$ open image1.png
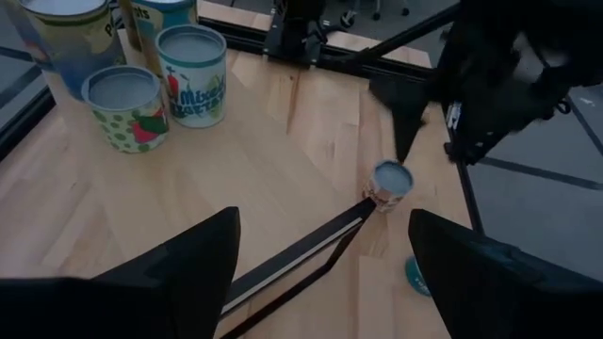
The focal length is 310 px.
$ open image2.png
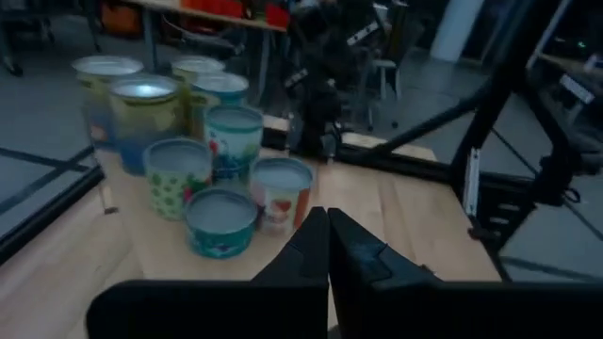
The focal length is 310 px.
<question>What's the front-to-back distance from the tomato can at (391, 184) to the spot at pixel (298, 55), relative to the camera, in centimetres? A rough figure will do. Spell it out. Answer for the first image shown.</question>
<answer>twenty-one centimetres</answer>
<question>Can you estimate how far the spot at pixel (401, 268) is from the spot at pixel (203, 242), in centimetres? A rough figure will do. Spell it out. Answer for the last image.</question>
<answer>twenty-two centimetres</answer>
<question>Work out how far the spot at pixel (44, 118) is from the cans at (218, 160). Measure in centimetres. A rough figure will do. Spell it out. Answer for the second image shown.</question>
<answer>two hundred seventy-five centimetres</answer>
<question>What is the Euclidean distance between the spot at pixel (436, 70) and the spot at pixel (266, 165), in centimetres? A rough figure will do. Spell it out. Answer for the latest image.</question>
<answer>five hundred seventy-nine centimetres</answer>
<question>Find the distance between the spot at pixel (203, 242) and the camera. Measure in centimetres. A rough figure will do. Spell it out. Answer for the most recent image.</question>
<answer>twenty-six centimetres</answer>
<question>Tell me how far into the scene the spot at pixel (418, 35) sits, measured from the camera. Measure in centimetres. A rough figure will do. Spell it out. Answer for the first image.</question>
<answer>sixty-two centimetres</answer>
